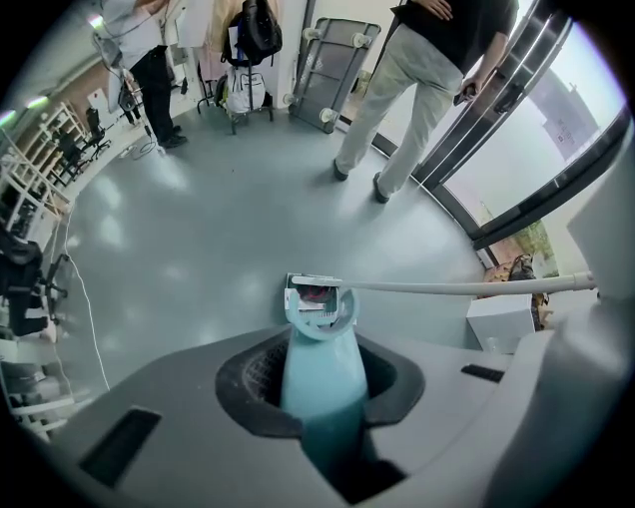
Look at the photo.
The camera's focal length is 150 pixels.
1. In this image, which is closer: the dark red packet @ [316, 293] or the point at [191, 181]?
The dark red packet @ [316, 293]
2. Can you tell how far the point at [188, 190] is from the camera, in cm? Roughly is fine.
81 centimeters
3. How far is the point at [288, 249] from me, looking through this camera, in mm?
810 millimeters
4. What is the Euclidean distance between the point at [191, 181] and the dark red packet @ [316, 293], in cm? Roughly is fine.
117 centimeters
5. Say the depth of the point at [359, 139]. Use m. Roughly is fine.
0.76 meters
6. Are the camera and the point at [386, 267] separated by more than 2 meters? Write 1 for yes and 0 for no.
0
